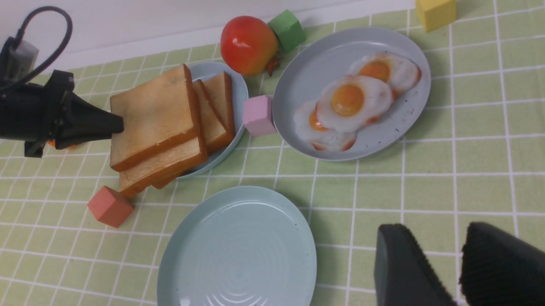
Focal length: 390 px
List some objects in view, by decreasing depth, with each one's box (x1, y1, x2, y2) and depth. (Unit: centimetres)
- gray plate: [178, 62, 249, 179], 57.1 cm
- green block: [268, 10, 306, 53], 51.7 cm
- gray plate: [272, 27, 431, 161], 49.8 cm
- red block: [88, 186, 134, 228], 49.0 cm
- red apple: [220, 16, 278, 76], 48.3 cm
- pink block: [243, 95, 277, 136], 46.2 cm
- fried egg: [293, 100, 357, 152], 45.8 cm
- fried egg: [348, 52, 421, 97], 43.9 cm
- fried egg: [316, 75, 393, 133], 43.6 cm
- gray plate: [157, 186, 317, 306], 42.7 cm

